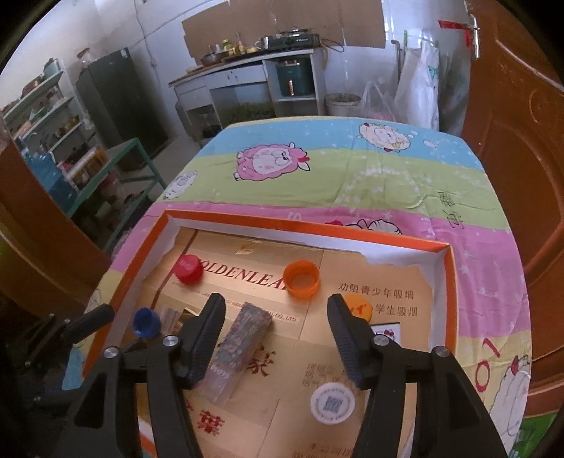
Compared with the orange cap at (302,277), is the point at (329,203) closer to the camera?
no

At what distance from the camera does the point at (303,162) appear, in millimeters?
I'd say 293 millimeters.

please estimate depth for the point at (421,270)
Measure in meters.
Somewhere near 0.155 meters.

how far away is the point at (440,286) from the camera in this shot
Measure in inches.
Roughly 5.4 inches from the viewpoint.

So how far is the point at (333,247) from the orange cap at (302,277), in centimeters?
~3.9 centimeters

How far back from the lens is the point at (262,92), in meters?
Roughly 1.486 meters.

